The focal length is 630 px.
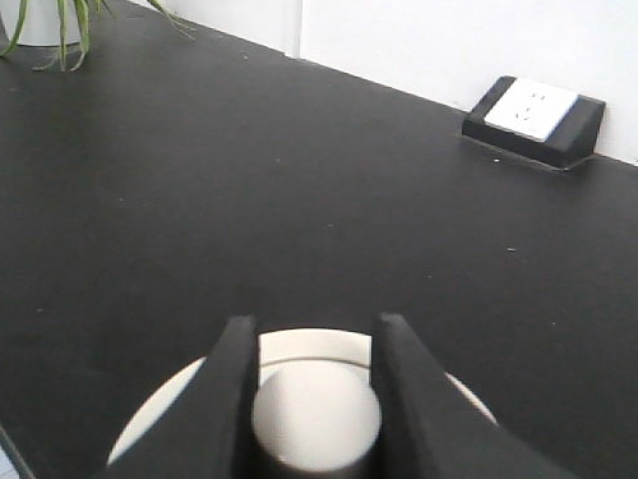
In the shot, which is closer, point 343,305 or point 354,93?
point 343,305

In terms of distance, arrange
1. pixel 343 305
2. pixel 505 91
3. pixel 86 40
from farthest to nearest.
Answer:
pixel 86 40, pixel 505 91, pixel 343 305

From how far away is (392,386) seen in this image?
0.319 feet

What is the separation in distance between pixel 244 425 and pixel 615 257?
59.4 cm

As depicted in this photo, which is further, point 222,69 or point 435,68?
point 222,69

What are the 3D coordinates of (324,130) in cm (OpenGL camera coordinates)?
(0.8, 14.8, -85.3)

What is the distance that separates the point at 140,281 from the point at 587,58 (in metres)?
0.616

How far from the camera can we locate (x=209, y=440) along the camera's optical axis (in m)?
0.080

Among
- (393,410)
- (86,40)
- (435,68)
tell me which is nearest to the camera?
(393,410)

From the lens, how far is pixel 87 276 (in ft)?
1.753

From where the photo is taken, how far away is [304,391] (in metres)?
0.104

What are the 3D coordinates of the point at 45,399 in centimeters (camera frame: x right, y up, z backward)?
(-17.8, -10.3, -41.6)

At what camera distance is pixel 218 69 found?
1079 millimetres

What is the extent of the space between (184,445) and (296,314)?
428mm

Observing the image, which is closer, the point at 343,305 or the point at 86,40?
the point at 343,305

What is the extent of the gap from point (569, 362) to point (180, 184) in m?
0.428

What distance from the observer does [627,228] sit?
658 millimetres

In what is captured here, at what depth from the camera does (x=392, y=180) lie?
0.730 m

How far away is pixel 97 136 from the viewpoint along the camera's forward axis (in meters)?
0.796

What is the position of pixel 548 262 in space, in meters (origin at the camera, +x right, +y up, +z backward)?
(0.212, -0.021, -0.593)

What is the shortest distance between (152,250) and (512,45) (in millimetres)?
579

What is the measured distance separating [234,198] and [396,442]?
1.947ft

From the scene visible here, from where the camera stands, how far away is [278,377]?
107 mm
